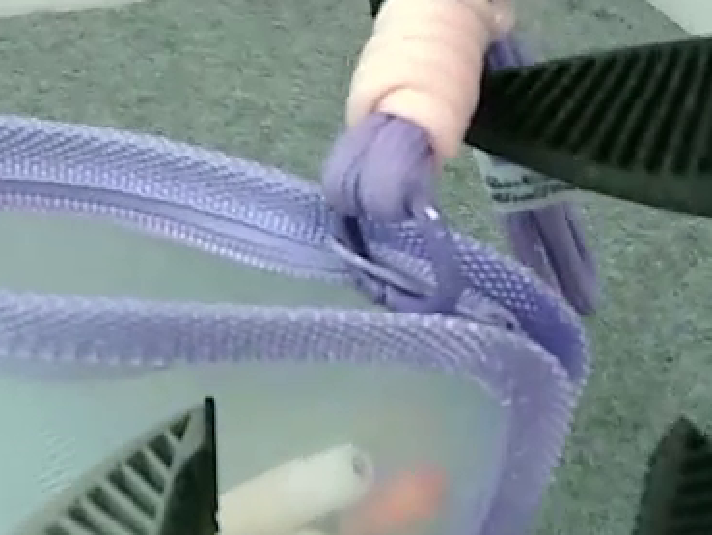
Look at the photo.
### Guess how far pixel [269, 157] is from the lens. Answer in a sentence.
The depth of pixel [269, 157] is 48.3 centimeters.

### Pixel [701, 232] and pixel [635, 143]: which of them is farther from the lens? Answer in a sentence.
In terms of distance to the camera, between pixel [701, 232] and pixel [635, 143] the larger belongs to pixel [701, 232].

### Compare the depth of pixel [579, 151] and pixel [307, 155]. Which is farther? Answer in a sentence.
Comparing pixel [307, 155] and pixel [579, 151], the more distant object is pixel [307, 155].

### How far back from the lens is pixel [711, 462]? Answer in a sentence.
The picture puts pixel [711, 462] at a depth of 10.7 centimeters.

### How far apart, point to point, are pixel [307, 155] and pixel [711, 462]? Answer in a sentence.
The direct distance between pixel [307, 155] and pixel [711, 462] works out to 40.2 centimeters.

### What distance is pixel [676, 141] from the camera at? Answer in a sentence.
Measured from the camera, pixel [676, 141] is 11.3 centimeters away.

